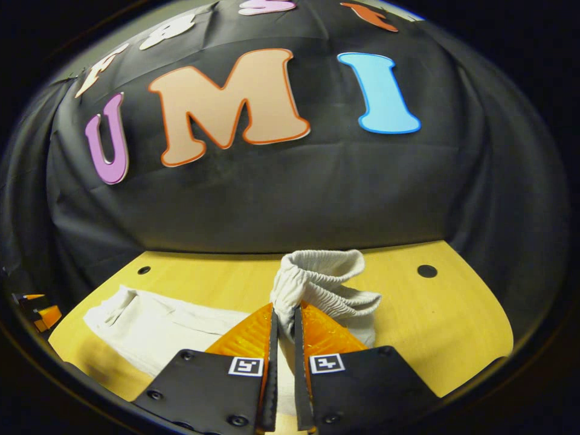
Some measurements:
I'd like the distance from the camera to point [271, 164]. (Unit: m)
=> ~0.521m
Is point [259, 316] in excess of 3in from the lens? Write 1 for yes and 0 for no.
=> 1
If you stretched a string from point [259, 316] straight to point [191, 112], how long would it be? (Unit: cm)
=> ~60.2cm
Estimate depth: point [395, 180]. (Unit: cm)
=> ~48.3cm
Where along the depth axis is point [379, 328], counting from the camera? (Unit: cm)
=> ~33.1cm
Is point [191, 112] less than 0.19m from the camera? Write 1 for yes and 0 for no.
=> 0
